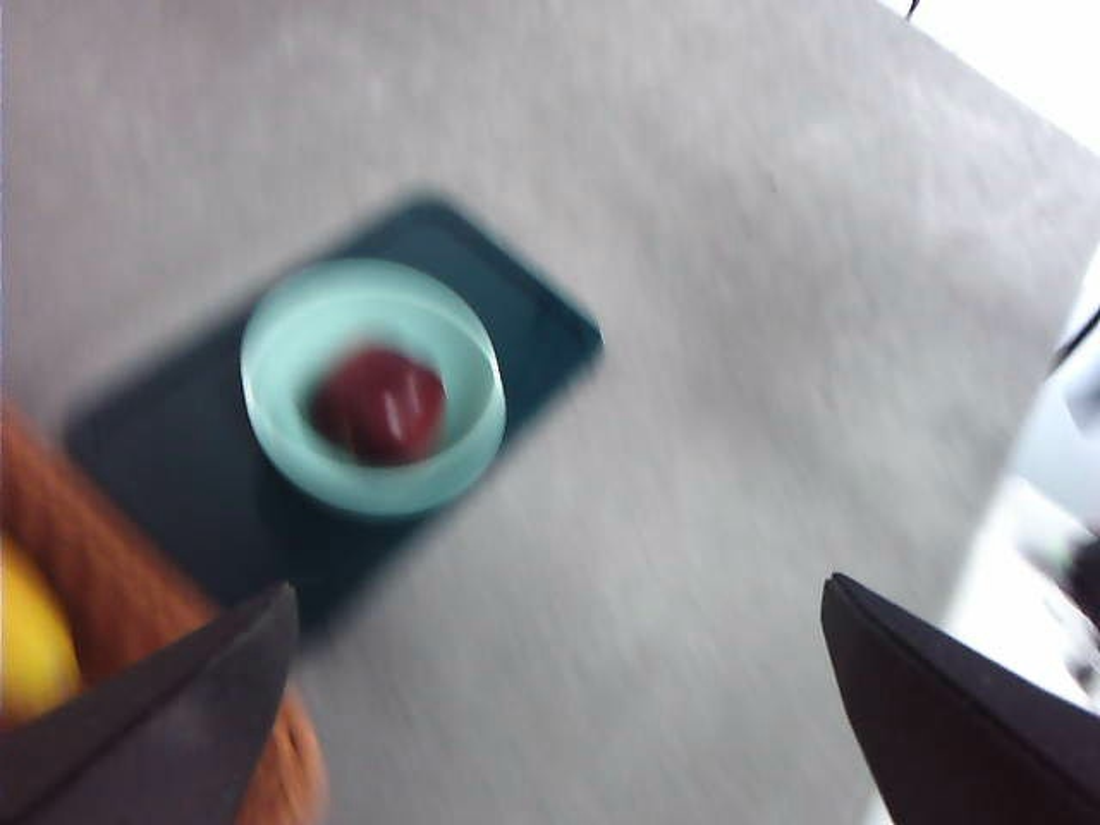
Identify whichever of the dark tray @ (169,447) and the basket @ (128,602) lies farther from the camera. the dark tray
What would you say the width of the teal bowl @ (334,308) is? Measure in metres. 0.123m
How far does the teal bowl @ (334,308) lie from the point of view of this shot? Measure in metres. 0.415m
